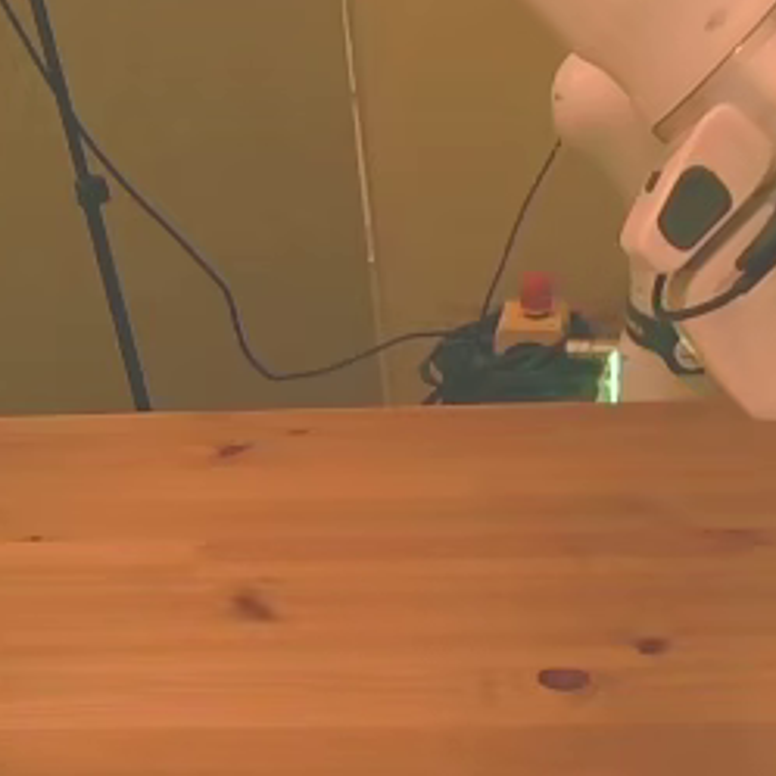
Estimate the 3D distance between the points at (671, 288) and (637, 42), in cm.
10.0
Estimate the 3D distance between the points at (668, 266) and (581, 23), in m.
0.10
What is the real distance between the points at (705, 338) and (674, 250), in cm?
4.0
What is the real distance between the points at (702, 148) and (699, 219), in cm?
2.8
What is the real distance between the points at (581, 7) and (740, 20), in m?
0.06
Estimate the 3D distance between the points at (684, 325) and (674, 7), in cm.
12.3
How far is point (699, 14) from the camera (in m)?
0.47
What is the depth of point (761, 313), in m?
0.52
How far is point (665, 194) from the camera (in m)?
0.50
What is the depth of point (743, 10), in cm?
46.4
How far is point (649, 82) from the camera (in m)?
0.49
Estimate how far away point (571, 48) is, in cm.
49.8
